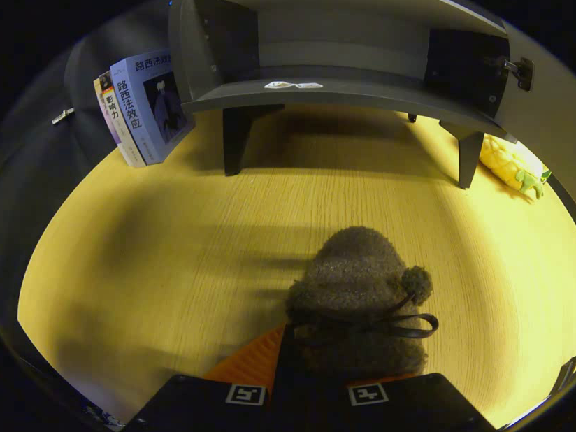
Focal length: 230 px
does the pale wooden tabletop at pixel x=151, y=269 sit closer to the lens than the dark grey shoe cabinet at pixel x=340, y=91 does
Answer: No
